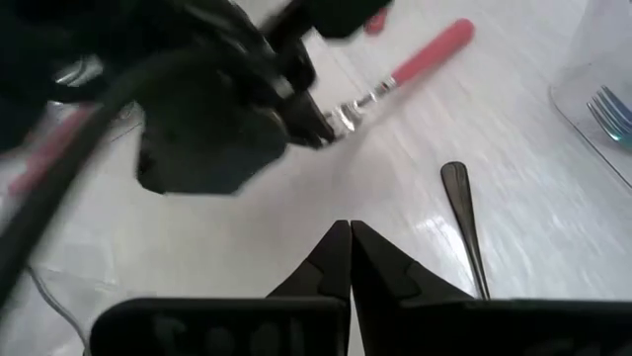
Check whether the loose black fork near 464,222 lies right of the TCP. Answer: Yes
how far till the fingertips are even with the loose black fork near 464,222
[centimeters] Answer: 11.2 centimeters
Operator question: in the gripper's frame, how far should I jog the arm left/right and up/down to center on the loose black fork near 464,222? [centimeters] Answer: 9.5 centimeters right, then 5.5 centimeters down
